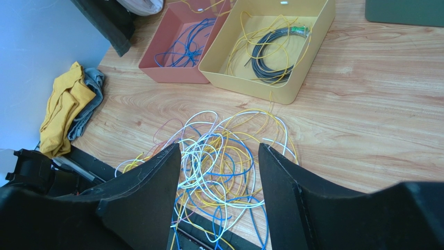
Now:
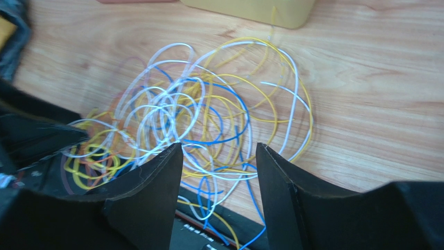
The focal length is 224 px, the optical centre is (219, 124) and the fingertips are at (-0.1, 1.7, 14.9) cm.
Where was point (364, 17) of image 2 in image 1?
[331, 99]
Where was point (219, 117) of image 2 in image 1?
[232, 163]
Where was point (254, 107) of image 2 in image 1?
[258, 156]
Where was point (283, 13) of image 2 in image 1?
[277, 94]
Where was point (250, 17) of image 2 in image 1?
[257, 96]
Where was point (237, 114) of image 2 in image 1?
[246, 161]
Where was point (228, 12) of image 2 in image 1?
[243, 92]
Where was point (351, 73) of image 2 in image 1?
[325, 134]
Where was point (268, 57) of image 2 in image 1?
[268, 122]
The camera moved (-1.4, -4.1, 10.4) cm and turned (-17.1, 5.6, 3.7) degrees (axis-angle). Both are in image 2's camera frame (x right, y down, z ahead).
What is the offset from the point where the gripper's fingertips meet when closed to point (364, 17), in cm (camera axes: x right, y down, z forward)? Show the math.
Same point in image 1: (331, 99)
Lens distortion: small
With the camera's turn undone = (331, 99) rotated by (17.1, -5.6, -3.7) degrees = (309, 22)
Parallax in x = 309 - 364 = -55 px
Pixels from centre = 309 - 219 = 90 px
Depth = (focal length × move right - pixels from centre × move ahead) / parallax = (224 × (-1.4) - 90 × 10.4) / (-55) = (-313.6 - 936) / (-55) = -1249.6 / (-55) = 22.7 cm
Right of the camera ≈ 14.9 cm
Down from the camera ≈ -10.9 cm
Offset = (right, down, depth) - fingertips = (14.9, -10.9, 22.7) - (-0.1, 1.7, 14.9) = (15.0, -12.6, 7.8) cm
Would the fingertips close on that exact spot? no
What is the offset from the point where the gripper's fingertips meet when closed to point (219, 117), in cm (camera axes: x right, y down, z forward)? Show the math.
Same point in image 1: (232, 163)
Lens distortion: small
With the camera's turn undone = (232, 163) rotated by (17.1, -5.6, -3.7) degrees = (210, 95)
Parallax in y = 95 - 117 = -22 px
Pixels from centre = 95 - 124 = -29 px
Depth = (focal length × move down - pixels from centre × move ahead) / parallax = (224 × (-4.1) - (-29) × 10.4) / (-22) = (-918.4 - (-301.6)) / (-22) = -616.8 / (-22) = 28.0 cm
Right of the camera = (x - centre x) × depth / focal length = (219 - 219) × 28.0 / 224 = 0.0 cm
Down from the camera = (y - centre y) × depth / focal length = (117 - 124) × 28.0 / 224 = -0.9 cm
Offset = (right, down, depth) - fingertips = (0.0, -0.9, 28.0) - (-0.1, 1.7, 14.9) = (0.1, -2.6, 13.1) cm
Would the fingertips close on that exact spot? no
